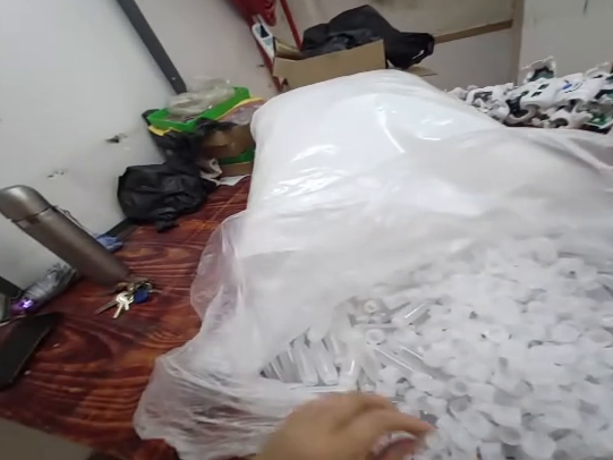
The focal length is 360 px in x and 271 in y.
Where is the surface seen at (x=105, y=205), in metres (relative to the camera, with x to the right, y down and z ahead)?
(-0.464, -0.072, 0.860)

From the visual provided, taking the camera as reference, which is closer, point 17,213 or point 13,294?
point 17,213

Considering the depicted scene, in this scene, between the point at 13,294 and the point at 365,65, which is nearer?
the point at 13,294

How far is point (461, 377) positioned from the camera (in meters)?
0.29

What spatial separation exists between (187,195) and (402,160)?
0.58 meters

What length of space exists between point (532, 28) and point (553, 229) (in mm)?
1627

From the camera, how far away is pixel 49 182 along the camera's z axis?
2.506 feet

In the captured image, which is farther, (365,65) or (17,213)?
(365,65)

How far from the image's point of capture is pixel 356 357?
34.5cm

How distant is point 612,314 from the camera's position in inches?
11.83

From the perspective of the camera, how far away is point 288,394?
0.30 m

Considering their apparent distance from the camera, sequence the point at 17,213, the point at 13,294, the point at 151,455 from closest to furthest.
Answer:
the point at 151,455, the point at 17,213, the point at 13,294

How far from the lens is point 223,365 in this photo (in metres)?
0.31

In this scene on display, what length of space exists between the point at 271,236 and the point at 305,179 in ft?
0.38

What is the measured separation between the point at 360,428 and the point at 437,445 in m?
0.10

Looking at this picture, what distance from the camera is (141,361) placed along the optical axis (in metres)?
0.47

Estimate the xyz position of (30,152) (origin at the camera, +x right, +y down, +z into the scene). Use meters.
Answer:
(-0.538, -0.197, 0.745)

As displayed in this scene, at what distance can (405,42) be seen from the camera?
89.2 centimetres

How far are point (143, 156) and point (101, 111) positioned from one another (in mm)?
155

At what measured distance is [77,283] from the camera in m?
0.70

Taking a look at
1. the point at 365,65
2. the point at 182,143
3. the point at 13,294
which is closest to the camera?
the point at 13,294

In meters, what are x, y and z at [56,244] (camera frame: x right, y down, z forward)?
(-0.406, 0.033, 0.599)

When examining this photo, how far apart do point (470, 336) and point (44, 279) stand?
73.7 cm
